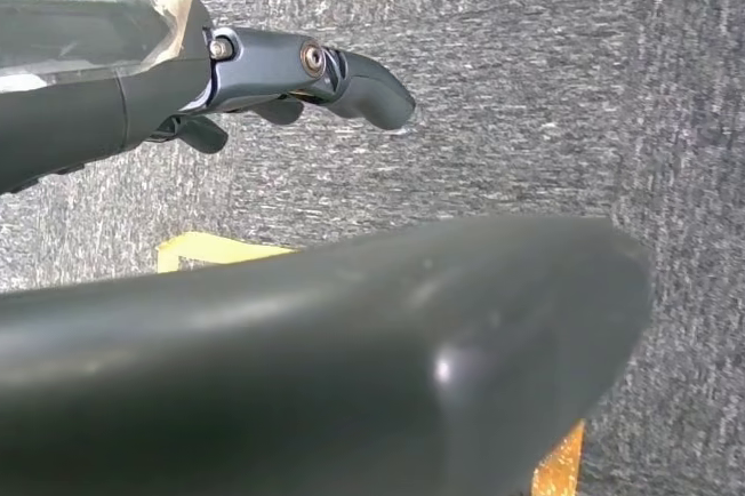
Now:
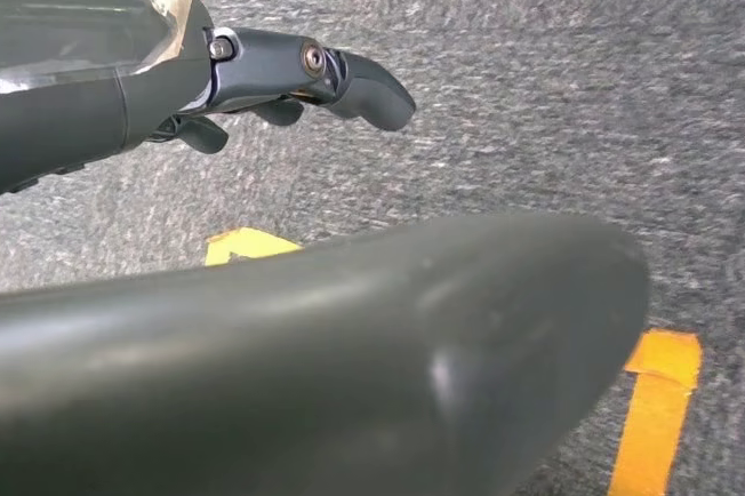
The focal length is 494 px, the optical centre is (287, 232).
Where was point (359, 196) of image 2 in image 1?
[291, 188]
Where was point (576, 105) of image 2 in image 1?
[472, 83]
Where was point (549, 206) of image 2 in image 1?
[459, 177]
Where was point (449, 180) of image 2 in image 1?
[370, 164]
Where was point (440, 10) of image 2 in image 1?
[345, 7]
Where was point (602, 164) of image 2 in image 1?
[500, 134]
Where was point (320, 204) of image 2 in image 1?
[257, 200]
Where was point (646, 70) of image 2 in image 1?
[526, 46]
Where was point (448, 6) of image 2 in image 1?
[351, 3]
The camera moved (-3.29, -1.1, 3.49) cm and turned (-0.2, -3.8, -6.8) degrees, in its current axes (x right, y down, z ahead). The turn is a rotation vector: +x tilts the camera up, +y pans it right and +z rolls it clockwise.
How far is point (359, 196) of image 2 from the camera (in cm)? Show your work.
In image 1: (291, 188)
Lens distortion: small
Corrected for the turn = (291, 188) rotated by (0.2, 3.8, 6.8) degrees = (329, 189)
Parallax in x = 329 - 359 = -30 px
Pixels from centre = 329 - 287 = 42 px
Depth = (focal length * move right - pixels from centre * move ahead) / parallax = (494 * (-3.29) - 42 * 3.49) / (-30) = (-1625.26 - 146.58) / (-30) = -1771.84 / (-30) = 59.1 cm
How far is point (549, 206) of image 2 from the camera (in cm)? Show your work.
In image 1: (459, 177)
Lens distortion: small
Corrected for the turn = (459, 177) rotated by (0.2, 3.8, 6.8) degrees = (502, 197)
Parallax in x = 502 - 549 = -47 px
Pixels from centre = 502 - 287 = 215 px
Depth = (focal length * move right - pixels from centre * move ahead) / parallax = (494 * (-3.29) - 215 * 3.49) / (-47) = (-1625.26 - 750.35) / (-47) = -2375.61 / (-47) = 50.5 cm
